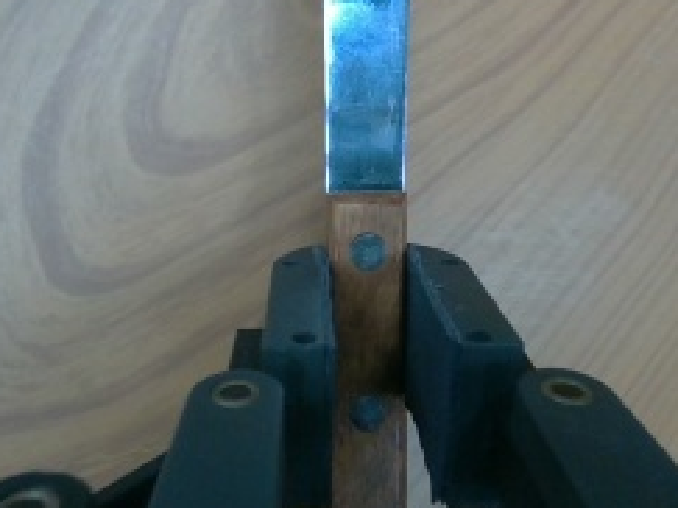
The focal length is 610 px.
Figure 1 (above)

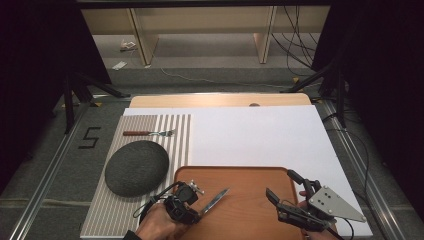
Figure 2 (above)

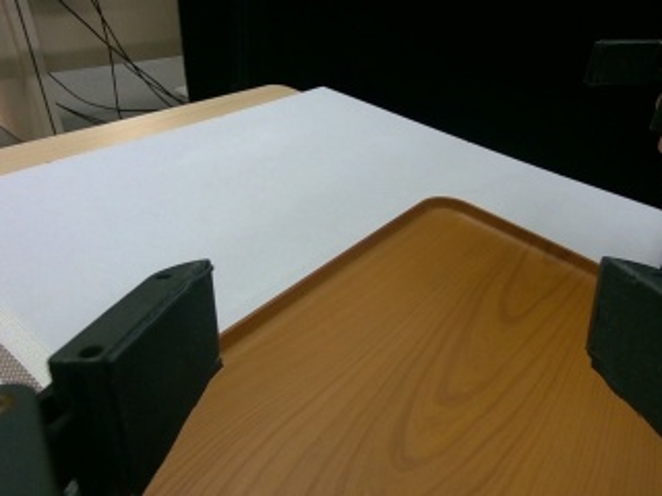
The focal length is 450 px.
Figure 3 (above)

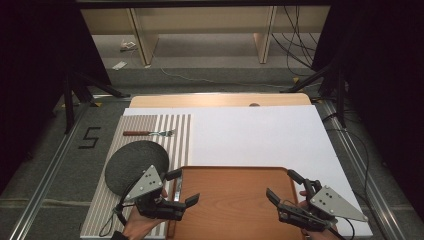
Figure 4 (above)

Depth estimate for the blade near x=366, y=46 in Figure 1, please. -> 3.6 inches
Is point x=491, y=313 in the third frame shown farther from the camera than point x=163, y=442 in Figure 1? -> yep
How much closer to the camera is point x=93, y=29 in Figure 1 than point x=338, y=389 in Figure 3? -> 5.8 inches
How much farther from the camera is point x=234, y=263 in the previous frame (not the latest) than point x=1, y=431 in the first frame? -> 9.9 inches
